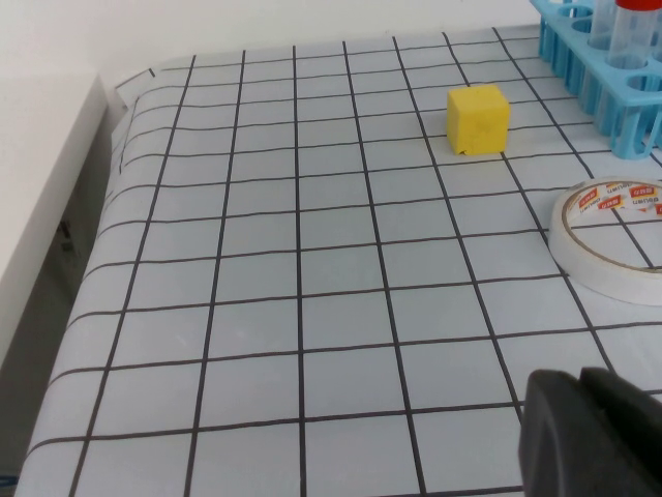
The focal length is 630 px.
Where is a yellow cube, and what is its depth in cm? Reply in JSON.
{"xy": [479, 109], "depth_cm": 43.7}
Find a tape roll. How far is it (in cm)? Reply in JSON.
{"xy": [612, 279], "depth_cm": 33.4}
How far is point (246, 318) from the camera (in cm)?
34.3
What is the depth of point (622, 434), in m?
0.091
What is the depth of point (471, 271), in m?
0.362
